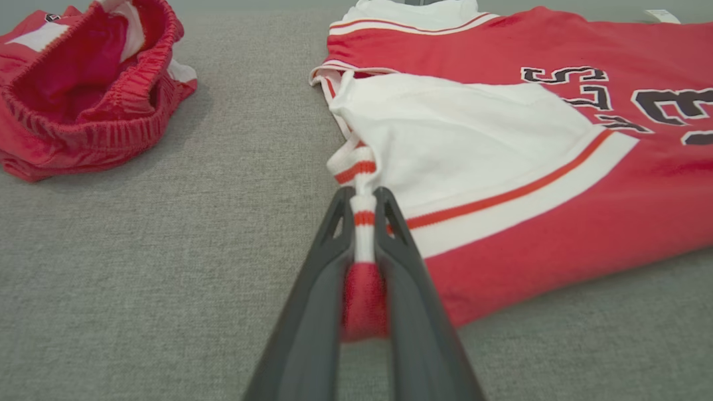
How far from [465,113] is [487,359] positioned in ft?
0.392

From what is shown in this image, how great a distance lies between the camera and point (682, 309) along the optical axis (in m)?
0.137

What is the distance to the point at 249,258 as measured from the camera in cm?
15.1

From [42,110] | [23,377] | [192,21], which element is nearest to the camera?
[23,377]

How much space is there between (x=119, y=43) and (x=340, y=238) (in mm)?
190

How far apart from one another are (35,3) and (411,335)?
928 mm

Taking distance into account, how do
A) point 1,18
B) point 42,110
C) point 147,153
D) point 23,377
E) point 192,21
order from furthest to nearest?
point 1,18 → point 192,21 → point 147,153 → point 42,110 → point 23,377

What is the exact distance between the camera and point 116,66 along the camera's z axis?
0.179 m

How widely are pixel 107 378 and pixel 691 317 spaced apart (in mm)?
240

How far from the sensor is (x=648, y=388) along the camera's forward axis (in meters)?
0.123

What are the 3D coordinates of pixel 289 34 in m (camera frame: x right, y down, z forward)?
(-0.062, -0.152, 0.288)

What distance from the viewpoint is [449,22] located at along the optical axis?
0.284 meters

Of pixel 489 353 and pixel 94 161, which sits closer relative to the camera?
pixel 489 353

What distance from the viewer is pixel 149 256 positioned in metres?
0.152

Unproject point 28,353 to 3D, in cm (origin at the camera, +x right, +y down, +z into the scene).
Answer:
(-13.5, 6.4, 12.9)

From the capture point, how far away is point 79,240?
6.19 inches

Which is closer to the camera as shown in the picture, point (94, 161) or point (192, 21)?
point (94, 161)

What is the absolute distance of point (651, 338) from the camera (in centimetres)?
13.1

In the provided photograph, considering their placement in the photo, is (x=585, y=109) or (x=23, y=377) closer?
(x=23, y=377)

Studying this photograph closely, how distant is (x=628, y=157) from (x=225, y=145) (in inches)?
8.58

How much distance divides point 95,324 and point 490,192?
0.178m

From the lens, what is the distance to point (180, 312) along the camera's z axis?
0.454 ft

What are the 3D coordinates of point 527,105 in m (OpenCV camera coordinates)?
(0.100, -0.056, 0.186)
